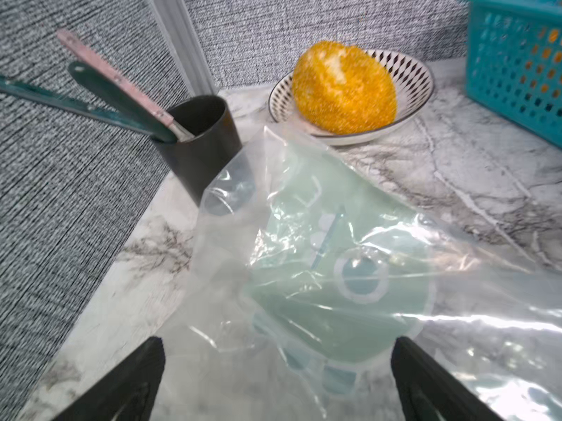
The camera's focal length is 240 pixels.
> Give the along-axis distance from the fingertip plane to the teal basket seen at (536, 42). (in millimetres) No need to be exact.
The approach-axis offset between the TCP and the teal basket is 190 millimeters.
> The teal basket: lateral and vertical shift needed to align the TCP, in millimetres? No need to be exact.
The lateral and vertical move bringing the gripper in line with the teal basket is 235 millimeters to the right and 122 millimeters up.
